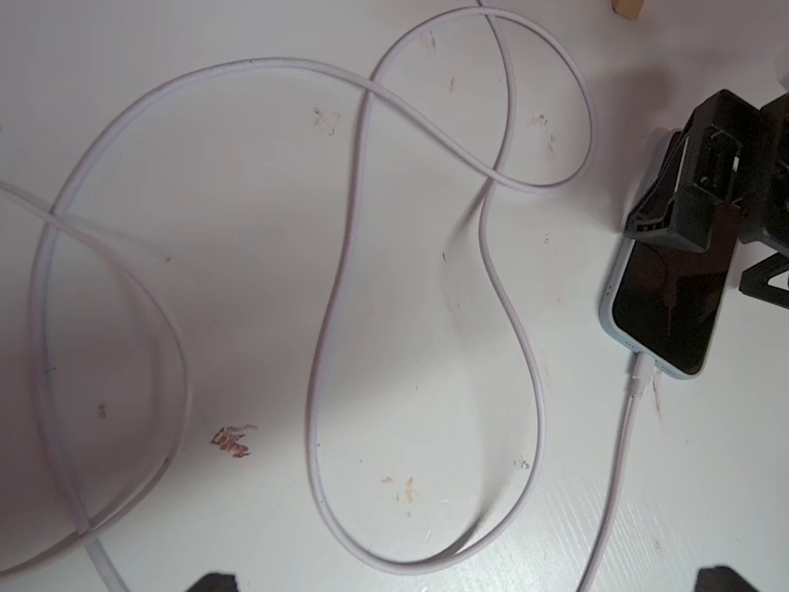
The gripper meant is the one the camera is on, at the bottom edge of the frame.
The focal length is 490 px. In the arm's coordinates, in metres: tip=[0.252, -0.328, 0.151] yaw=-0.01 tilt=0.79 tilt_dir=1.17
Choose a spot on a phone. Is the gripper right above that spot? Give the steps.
Phone: at (658, 308)
Where the gripper would land: (356, 508)
Error right in the picture: about 0.172 m
Error up in the picture: about 0.101 m
Picture right, in the arm's axes = (cos(yaw), sin(yaw)) = (cos(-0.01), sin(-0.01)) = (1.000, -0.010)
Picture up, in the arm's axes = (-sin(yaw), cos(yaw)) = (0.010, 1.000)
Move = error right * picture right + error up * picture up = 0.172 * (1.000, -0.010) + 0.101 * (0.010, 1.000) = (0.173, 0.099) m
Goal = tip + move = (0.252, -0.328) + (0.173, 0.099) = (0.425, -0.229) m
Distance to move = sqrt(0.173^2 + 0.099^2) = 0.199 m
Lined up (within 0.02 m)? 0.199 >= 0.02, so no
